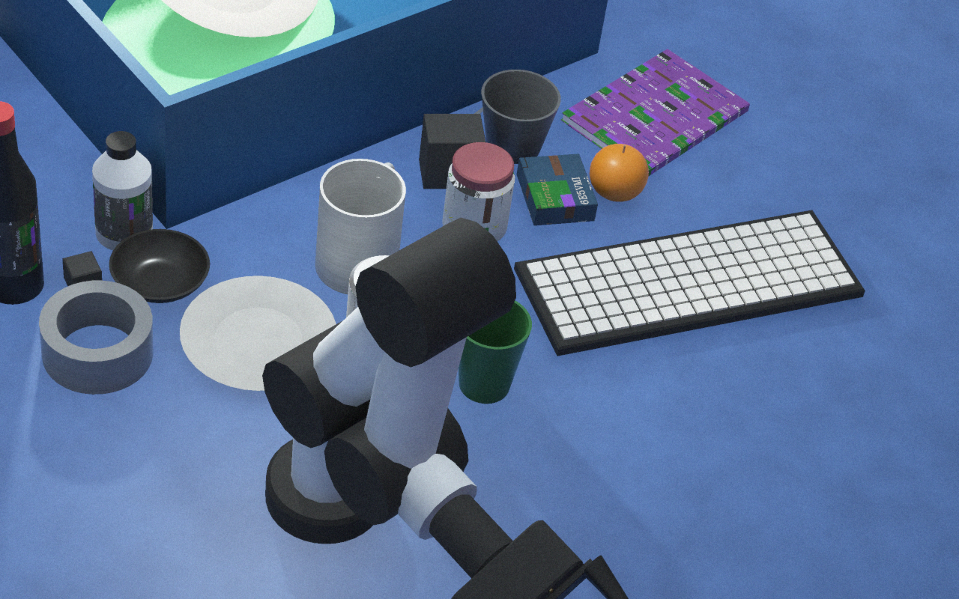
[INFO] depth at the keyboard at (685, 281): 6.8 feet
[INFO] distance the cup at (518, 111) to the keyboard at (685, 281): 1.0 feet
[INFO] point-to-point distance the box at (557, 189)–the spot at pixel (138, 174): 1.5 feet
